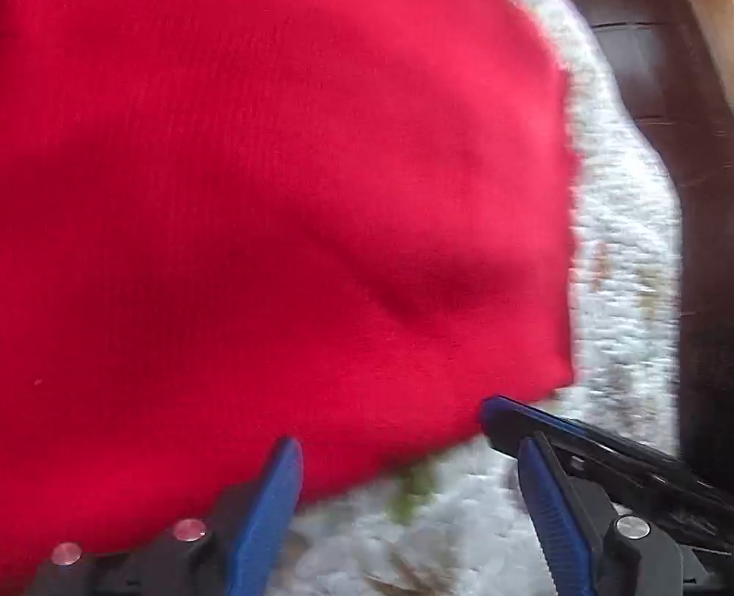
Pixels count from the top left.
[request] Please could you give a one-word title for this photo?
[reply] Fabric
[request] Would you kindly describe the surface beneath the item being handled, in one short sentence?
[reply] It is a whitish, textured, quilted-looking cover with some greenish and brownish patterning.
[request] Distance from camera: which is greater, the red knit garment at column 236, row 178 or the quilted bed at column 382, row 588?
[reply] The quilted bed.
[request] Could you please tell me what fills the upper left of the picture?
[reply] A piece of red fabric
